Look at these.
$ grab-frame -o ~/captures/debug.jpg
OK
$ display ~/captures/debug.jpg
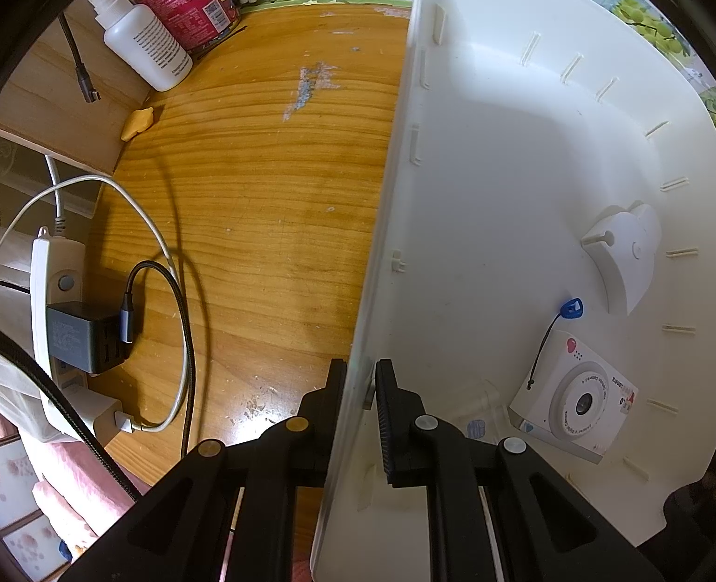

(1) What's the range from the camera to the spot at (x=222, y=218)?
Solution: 254 mm.
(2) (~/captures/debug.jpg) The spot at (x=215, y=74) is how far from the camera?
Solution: 264 mm.
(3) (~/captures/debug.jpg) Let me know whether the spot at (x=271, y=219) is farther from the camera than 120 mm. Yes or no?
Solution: Yes.
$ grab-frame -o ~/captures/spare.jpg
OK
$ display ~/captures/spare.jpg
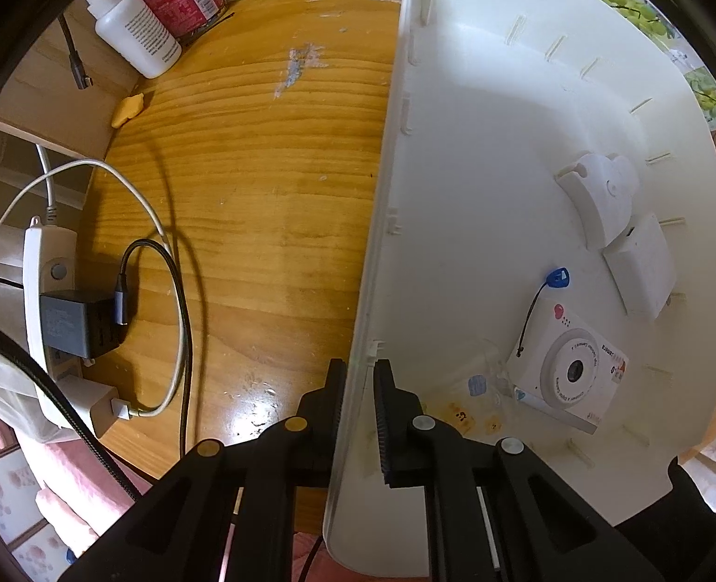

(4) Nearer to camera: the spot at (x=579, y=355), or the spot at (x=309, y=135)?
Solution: The spot at (x=579, y=355).
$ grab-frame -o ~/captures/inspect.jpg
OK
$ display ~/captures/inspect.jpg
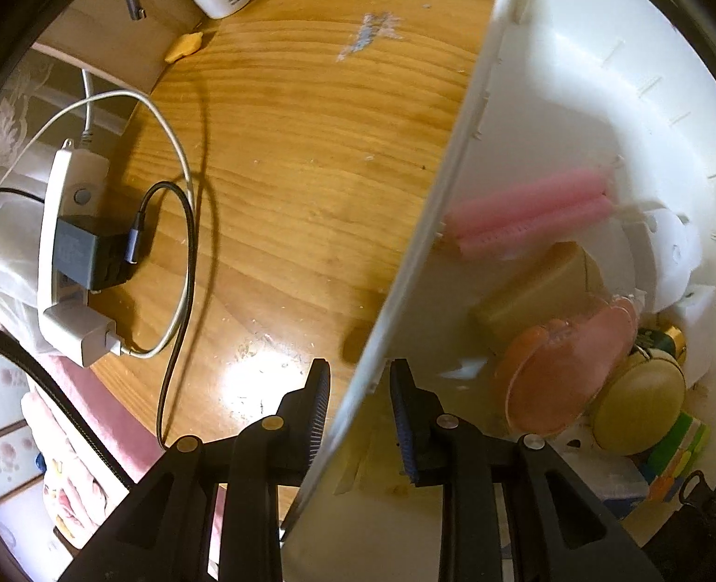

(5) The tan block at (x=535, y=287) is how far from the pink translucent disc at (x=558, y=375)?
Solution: 66 mm.
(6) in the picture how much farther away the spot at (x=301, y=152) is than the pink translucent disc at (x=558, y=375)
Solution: 96 mm.
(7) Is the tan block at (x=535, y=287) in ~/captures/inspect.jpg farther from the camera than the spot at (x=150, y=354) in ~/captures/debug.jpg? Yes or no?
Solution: No.
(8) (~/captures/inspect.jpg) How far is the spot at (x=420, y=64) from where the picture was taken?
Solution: 224 mm.
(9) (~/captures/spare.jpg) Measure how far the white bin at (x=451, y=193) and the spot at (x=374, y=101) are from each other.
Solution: 124 mm.
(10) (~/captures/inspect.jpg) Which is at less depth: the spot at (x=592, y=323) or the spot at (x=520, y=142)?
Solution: The spot at (x=592, y=323).
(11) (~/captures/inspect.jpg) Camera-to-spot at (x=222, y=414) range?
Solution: 286 mm.
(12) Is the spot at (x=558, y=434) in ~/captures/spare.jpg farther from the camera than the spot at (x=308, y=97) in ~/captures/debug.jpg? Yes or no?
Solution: No.
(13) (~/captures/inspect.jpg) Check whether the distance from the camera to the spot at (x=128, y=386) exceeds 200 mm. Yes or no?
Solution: Yes.
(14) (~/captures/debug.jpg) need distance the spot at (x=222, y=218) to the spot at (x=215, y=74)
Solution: 220 mm.
